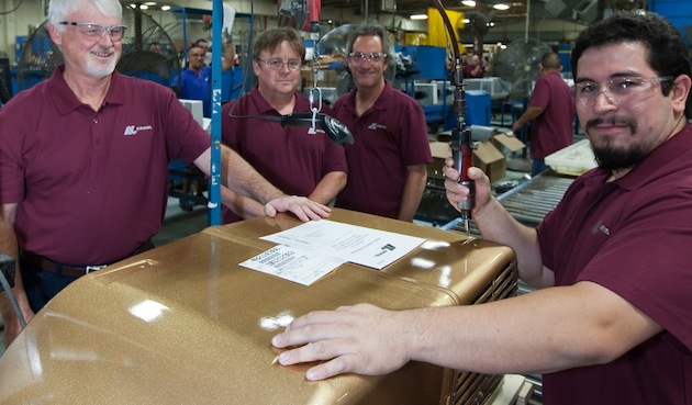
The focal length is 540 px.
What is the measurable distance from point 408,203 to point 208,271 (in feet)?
5.64

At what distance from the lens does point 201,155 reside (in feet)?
5.65

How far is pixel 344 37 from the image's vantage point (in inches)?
182

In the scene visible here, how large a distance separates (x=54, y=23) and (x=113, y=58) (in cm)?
19

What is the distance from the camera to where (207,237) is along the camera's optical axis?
43.7 inches

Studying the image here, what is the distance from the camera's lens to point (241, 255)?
1006mm

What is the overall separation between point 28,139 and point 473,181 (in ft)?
3.82

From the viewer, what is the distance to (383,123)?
249cm

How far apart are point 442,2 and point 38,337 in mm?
900

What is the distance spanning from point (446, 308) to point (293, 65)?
162cm

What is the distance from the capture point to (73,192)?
147 cm

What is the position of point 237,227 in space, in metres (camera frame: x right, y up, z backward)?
(-0.24, -0.06, -1.19)

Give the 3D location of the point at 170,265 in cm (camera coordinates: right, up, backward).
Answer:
(-31, -11, -95)

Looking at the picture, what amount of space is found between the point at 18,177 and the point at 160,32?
1.79 meters

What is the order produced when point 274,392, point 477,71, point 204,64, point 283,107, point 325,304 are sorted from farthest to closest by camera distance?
point 477,71 → point 204,64 → point 283,107 → point 325,304 → point 274,392

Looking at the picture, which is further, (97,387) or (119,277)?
(119,277)

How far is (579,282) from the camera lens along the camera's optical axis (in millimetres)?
753

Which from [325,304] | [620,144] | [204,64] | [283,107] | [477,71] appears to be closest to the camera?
[325,304]

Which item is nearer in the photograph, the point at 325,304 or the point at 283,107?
the point at 325,304

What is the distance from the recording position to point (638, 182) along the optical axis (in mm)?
967

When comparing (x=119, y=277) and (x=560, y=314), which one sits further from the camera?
(x=119, y=277)

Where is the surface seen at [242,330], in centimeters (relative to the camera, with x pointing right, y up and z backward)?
(-14, -17, -72)

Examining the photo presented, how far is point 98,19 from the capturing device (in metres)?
1.51
